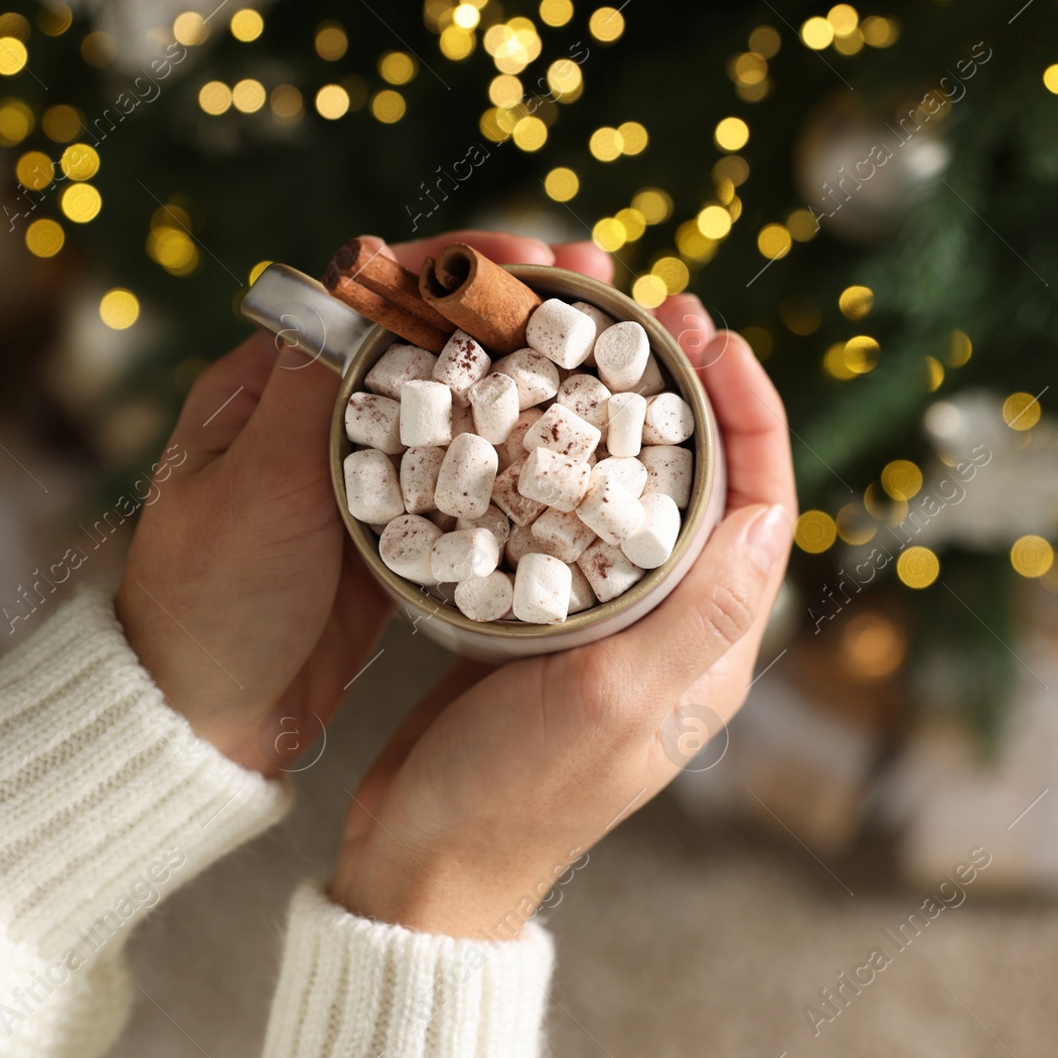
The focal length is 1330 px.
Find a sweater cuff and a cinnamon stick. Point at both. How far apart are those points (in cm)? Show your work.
Sweater cuff: pixel (71, 788), depth ≈ 33.7 cm
Cinnamon stick: pixel (386, 293), depth ≈ 29.6 cm
Difference across the image ≈ 14.4 cm
Depth difference = 33.7 − 29.6 = 4.1 cm
Distance = √(difference across the image² + depth difference²) = √(14.4² + 4.1²) = 15.0 cm
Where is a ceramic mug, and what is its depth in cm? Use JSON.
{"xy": [361, 351], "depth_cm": 30.3}
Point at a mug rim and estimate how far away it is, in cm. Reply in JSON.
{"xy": [674, 370], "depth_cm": 30.1}
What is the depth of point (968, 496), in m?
0.437
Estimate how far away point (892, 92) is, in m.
0.358
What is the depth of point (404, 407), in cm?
29.6
